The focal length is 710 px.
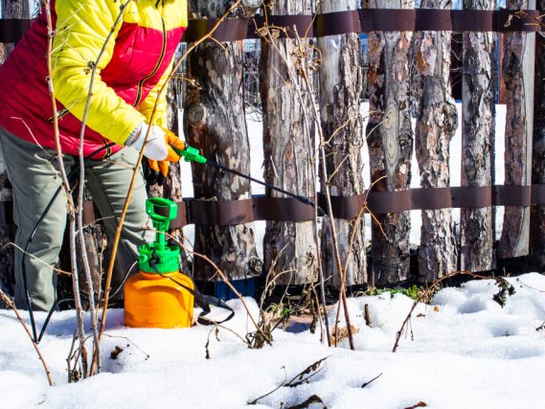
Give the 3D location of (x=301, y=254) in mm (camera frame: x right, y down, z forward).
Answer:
(151, 262, 3756)

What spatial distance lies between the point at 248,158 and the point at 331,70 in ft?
2.04

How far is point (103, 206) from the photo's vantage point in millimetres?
3286

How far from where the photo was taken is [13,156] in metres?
3.02

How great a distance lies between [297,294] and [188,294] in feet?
5.23

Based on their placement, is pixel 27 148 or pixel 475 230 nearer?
pixel 27 148

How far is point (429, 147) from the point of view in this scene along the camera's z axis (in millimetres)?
3938

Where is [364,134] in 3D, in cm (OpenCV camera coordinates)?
(51, -39, 396)

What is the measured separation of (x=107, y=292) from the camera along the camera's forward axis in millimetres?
1920

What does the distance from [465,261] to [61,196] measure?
2318mm

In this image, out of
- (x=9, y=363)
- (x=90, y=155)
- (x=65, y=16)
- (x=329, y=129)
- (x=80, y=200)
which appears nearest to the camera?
(x=80, y=200)

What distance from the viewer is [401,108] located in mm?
3822

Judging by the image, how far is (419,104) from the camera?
12.9ft

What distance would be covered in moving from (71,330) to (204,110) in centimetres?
143

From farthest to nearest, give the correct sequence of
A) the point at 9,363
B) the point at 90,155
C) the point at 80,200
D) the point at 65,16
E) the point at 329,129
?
the point at 329,129 → the point at 90,155 → the point at 65,16 → the point at 9,363 → the point at 80,200

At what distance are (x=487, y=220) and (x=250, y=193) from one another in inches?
55.7

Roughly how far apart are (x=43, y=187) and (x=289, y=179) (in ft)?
4.09

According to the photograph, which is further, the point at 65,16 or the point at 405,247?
the point at 405,247

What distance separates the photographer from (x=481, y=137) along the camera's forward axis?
4010 mm

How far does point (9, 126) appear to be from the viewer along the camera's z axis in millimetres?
2985

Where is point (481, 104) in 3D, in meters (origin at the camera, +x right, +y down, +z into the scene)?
(1.17, -0.56, 3.98)

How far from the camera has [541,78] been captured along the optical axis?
407 cm
